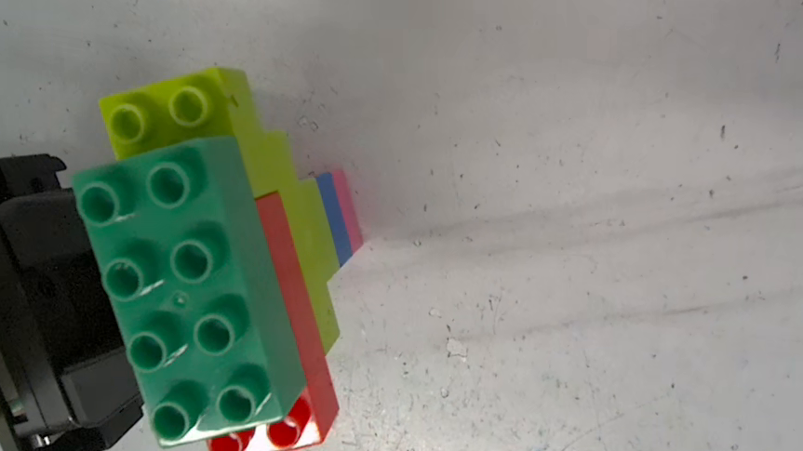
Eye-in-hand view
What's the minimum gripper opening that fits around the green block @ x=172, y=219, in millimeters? 37 mm, roughly.
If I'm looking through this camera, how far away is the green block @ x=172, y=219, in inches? The camera is 5.7 in from the green block @ x=172, y=219.
